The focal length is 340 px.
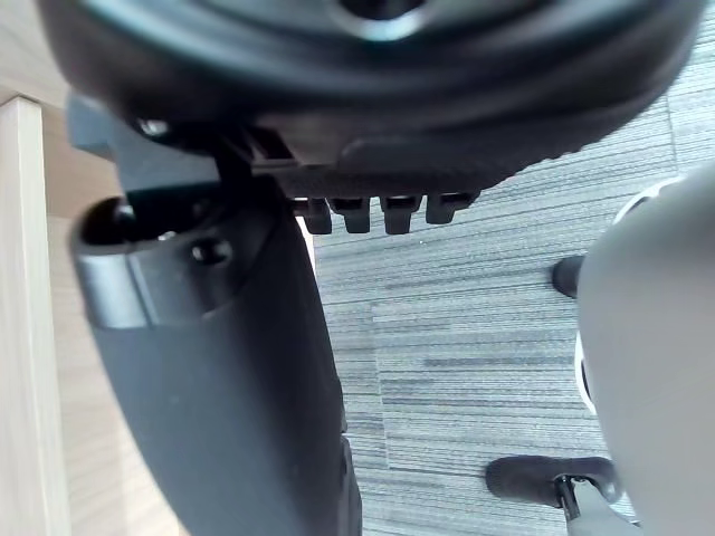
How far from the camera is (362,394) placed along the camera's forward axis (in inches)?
25.40

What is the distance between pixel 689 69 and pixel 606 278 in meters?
0.564

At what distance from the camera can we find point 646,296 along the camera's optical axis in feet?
0.431

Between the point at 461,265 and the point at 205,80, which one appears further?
the point at 461,265

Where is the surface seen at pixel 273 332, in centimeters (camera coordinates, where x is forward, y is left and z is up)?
(6.0, 1.6, -1.0)

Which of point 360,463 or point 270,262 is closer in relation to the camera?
point 270,262

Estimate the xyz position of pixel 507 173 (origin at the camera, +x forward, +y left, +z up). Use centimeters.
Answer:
(6.8, -2.9, 2.0)

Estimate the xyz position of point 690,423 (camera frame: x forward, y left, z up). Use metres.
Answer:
(0.126, -0.125, -0.057)

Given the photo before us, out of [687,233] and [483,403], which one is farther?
[483,403]

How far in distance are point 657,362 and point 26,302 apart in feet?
1.346

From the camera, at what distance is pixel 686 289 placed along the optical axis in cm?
11.7

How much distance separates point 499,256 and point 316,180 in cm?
54.6

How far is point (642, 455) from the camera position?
0.494 ft

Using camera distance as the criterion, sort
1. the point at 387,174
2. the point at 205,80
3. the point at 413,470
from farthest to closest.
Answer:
1. the point at 413,470
2. the point at 387,174
3. the point at 205,80

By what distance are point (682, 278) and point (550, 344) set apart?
1.524ft

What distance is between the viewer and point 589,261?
0.567 feet

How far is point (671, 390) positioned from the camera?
0.128 m

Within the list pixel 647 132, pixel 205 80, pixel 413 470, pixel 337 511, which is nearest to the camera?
pixel 205 80

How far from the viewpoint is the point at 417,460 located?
60.5 centimetres

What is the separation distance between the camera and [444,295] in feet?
1.946

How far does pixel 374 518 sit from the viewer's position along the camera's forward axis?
2.069 feet

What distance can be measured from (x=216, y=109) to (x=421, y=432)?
647 mm
